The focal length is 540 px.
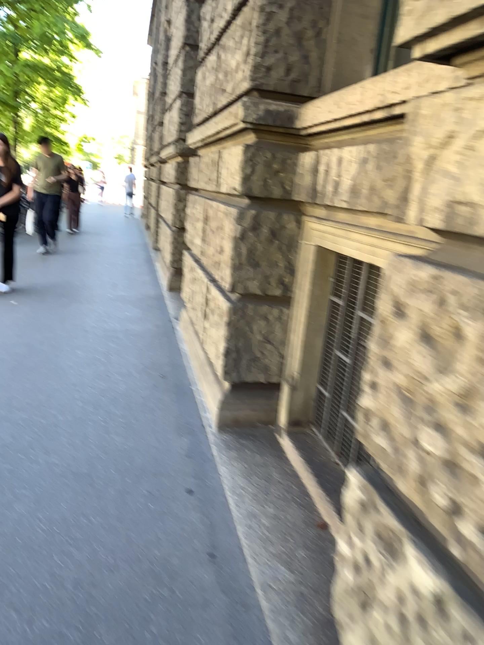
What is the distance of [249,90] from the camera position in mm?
2701

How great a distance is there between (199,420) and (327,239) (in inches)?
53.8

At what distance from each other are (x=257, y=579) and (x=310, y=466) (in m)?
0.76

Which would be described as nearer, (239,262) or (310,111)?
(310,111)

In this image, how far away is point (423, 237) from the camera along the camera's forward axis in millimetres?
1553

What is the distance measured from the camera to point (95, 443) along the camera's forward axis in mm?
2828

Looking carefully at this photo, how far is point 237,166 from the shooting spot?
3.03m

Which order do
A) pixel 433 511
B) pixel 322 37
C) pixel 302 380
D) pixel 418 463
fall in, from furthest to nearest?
pixel 302 380, pixel 322 37, pixel 418 463, pixel 433 511

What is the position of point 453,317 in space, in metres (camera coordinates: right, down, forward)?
(0.35, -0.01, 0.90)

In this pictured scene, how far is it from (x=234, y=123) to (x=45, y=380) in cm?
207

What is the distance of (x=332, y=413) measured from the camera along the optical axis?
8.77ft

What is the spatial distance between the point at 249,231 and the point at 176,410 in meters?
1.22

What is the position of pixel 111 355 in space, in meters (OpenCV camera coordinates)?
(-1.03, 0.27, 4.19)

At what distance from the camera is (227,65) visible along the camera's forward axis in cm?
338

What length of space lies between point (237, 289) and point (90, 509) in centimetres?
131

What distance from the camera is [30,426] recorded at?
2.95 m

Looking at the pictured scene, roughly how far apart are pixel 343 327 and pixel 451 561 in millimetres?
1768

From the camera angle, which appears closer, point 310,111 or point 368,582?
point 368,582

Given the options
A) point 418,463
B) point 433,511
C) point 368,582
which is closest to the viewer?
point 433,511

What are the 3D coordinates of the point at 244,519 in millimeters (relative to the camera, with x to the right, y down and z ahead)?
(6, 837, 2270)

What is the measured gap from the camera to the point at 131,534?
2.13 meters

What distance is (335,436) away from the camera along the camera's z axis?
8.67 feet

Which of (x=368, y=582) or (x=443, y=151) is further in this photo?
(x=368, y=582)
